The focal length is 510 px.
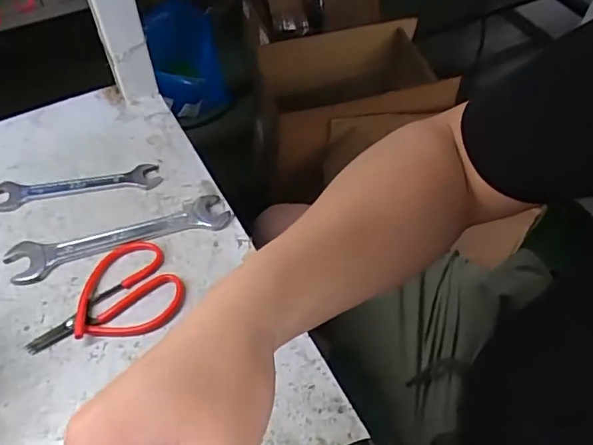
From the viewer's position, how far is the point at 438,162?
34.0 cm

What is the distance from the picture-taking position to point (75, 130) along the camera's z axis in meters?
0.571

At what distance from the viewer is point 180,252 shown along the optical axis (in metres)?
0.474

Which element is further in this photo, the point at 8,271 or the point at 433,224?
the point at 8,271

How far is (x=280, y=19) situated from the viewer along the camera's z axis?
177.1 centimetres

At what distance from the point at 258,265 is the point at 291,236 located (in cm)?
3.9

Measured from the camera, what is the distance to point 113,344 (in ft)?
1.394

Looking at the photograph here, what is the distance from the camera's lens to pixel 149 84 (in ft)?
1.937

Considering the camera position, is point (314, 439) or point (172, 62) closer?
point (314, 439)

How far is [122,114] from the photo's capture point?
1.921 ft

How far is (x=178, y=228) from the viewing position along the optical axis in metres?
0.489

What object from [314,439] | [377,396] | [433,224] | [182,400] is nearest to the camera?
[182,400]

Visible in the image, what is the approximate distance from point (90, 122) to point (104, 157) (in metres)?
0.063

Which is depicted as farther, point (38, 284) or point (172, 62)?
point (172, 62)

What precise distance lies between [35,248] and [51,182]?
0.082 meters

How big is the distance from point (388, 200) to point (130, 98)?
0.393 m

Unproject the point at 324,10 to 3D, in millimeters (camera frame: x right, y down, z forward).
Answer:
(89, -683, 1650)

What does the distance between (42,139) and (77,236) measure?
0.148 m

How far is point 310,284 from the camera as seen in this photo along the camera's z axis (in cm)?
25.4

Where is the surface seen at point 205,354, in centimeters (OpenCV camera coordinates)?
(-3.5, 5.1, 19.9)

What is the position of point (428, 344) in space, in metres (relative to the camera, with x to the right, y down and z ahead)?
(0.129, 0.119, 0.501)

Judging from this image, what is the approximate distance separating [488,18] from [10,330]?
2.042 metres

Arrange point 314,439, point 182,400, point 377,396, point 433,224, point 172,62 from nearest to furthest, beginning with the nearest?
point 182,400, point 433,224, point 314,439, point 377,396, point 172,62
